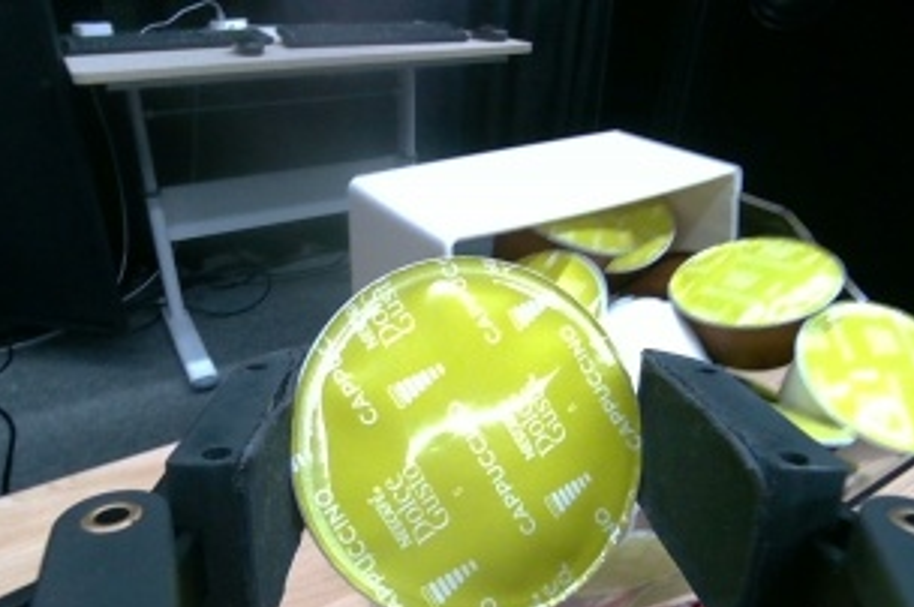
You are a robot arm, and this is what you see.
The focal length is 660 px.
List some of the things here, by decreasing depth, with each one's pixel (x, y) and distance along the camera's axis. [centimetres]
1. white desk: [214, 208]; 176.2 cm
2. black keyboard: [362, 31]; 156.4 cm
3. black keyboard: [196, 37]; 138.8 cm

